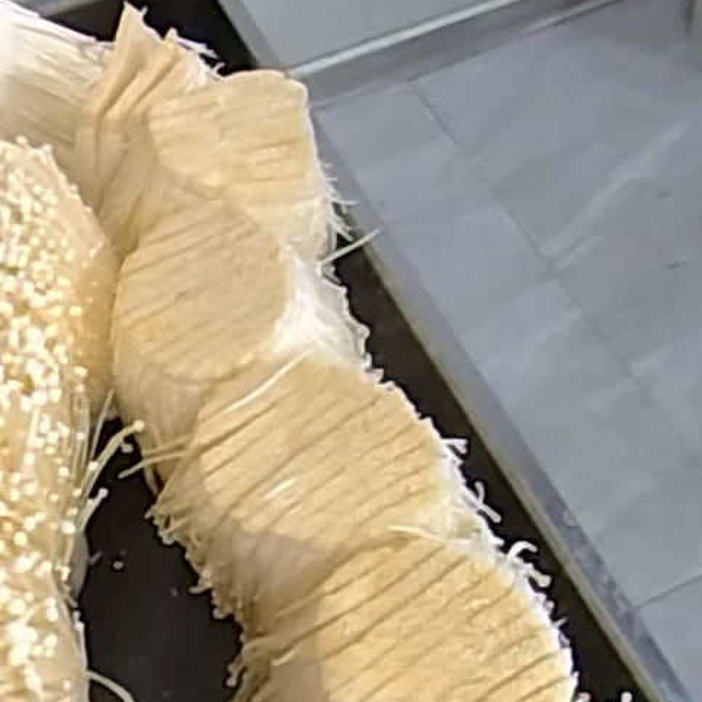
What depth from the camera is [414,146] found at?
1.47 meters

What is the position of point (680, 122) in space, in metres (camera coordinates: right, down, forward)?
(0.440, -0.306, 1.487)

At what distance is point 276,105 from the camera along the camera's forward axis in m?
0.50

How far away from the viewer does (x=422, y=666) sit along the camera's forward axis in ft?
1.17

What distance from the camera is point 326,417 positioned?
1.331 ft

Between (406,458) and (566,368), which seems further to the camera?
(566,368)

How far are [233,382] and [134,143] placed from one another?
0.510 ft

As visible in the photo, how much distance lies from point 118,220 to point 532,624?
0.29 meters

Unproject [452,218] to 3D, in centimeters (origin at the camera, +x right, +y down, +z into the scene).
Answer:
(13.0, -17.1, 141.9)

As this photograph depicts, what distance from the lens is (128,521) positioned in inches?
20.12

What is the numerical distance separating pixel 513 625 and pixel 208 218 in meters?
0.21

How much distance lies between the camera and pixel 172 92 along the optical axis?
1.679 ft

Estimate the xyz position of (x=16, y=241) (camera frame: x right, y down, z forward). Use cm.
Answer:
(-13.5, -4.4, 43.4)

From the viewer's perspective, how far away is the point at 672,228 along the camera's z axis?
1.40 meters

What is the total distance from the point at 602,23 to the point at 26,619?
1.47 metres

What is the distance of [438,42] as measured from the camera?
5.056 ft

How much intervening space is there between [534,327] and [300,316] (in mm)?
904

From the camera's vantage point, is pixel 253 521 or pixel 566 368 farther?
pixel 566 368

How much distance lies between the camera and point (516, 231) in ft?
4.59

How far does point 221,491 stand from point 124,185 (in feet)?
0.64
